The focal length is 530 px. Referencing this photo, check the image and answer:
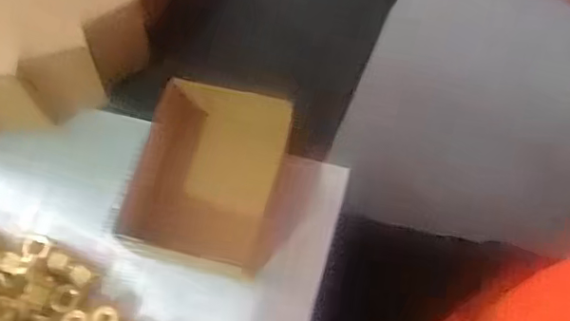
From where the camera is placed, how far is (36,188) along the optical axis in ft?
1.704

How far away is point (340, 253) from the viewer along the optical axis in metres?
0.661

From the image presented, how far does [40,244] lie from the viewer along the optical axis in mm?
481

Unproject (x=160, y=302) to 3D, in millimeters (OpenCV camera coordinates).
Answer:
(-109, 124, 465)

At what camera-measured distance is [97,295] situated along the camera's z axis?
45.5 centimetres

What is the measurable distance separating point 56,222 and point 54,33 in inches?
6.86

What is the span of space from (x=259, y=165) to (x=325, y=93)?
159 millimetres

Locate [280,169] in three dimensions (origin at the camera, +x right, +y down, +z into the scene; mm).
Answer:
(-4, 9, 518)

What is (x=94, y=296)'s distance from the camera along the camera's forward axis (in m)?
0.454

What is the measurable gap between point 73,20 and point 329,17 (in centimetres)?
29.4

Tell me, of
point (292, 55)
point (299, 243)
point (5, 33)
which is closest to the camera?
point (5, 33)

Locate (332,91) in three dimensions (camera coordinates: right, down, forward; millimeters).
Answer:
(57, -82, 635)

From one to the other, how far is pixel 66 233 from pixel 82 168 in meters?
0.072

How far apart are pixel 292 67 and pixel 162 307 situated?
317 mm

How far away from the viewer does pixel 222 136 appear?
523mm

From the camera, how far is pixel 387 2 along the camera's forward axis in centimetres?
62.5

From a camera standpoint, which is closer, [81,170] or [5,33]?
[5,33]

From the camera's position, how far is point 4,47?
42.9 cm

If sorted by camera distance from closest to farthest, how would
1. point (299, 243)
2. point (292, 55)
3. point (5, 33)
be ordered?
1. point (5, 33)
2. point (299, 243)
3. point (292, 55)

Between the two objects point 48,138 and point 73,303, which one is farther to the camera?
point 48,138

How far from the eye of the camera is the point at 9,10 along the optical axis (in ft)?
1.437

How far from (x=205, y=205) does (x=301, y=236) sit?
3.80 inches

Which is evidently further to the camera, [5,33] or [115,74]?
[115,74]
